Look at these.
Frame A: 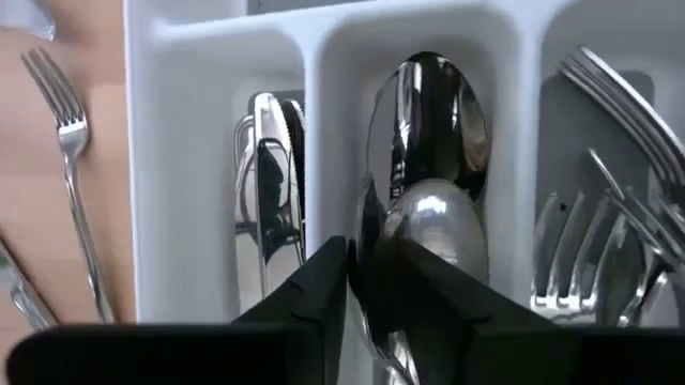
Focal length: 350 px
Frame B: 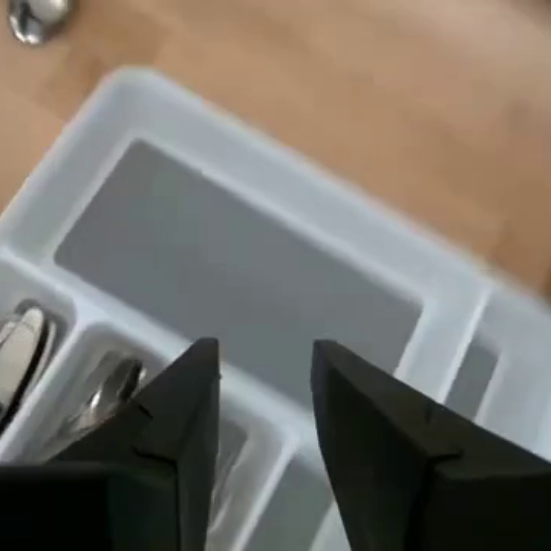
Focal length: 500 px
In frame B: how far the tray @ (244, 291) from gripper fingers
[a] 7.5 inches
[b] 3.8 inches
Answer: [a] 7.5 inches
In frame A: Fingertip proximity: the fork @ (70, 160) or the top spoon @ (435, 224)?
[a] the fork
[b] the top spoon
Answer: [b] the top spoon
